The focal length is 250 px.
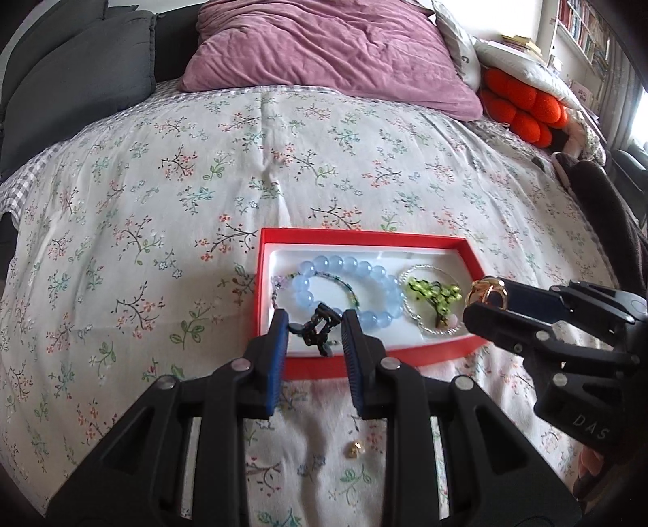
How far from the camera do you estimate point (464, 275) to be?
0.187 metres

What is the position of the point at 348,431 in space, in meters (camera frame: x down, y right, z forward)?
(0.120, 0.025, 0.138)

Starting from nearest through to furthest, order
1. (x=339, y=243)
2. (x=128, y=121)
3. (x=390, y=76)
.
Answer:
(x=339, y=243) → (x=128, y=121) → (x=390, y=76)

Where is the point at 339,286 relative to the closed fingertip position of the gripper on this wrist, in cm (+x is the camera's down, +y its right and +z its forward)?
(-1.3, 1.9, 4.2)

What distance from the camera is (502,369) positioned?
16.5cm

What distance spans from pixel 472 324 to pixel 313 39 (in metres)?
0.615

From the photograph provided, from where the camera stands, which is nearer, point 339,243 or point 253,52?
point 339,243

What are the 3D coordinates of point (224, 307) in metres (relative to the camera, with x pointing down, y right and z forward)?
(0.040, -0.068, 0.180)

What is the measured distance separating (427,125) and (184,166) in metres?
0.418

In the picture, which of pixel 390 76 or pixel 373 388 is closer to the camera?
pixel 373 388

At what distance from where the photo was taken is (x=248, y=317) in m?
0.178

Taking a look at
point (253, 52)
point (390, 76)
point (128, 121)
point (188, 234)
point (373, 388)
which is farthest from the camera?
point (390, 76)

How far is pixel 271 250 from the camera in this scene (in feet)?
0.577

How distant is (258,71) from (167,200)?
1.231 feet

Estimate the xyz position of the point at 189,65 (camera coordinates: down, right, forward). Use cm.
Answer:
(-42.3, -27.5, 38.4)

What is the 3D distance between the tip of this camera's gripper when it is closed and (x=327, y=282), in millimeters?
46

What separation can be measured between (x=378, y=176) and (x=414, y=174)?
0.205 ft

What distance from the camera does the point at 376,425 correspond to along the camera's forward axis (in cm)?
14.0

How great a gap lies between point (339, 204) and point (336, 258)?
4.12 inches

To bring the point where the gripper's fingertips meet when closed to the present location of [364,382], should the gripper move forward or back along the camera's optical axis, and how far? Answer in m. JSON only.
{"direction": "back", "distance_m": 0.059}

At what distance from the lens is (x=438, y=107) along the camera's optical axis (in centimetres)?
52.0

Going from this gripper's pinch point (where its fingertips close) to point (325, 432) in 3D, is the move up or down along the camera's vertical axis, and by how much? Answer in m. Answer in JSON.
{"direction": "down", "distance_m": 0.084}

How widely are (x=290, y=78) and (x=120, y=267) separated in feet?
1.593

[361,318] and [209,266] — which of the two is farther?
[209,266]

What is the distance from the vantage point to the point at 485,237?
27.3cm

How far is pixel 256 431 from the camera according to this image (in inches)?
5.12

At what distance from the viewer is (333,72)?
1.472 feet
